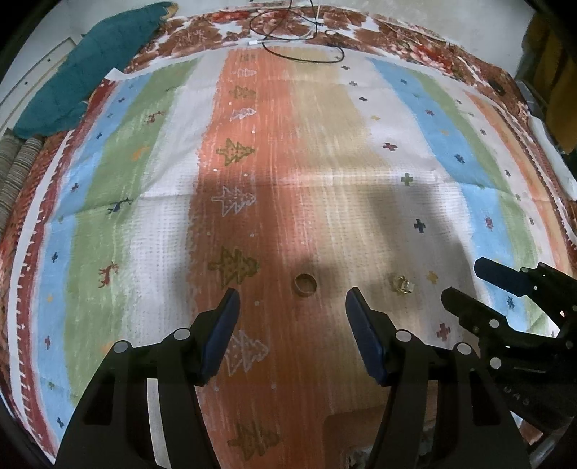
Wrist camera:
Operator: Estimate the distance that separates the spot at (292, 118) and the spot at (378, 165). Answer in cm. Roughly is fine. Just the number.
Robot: 12
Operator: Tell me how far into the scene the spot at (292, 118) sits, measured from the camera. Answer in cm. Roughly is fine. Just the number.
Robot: 26
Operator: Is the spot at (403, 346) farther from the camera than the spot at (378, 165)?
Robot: no
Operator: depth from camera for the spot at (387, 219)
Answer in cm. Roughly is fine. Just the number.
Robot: 21
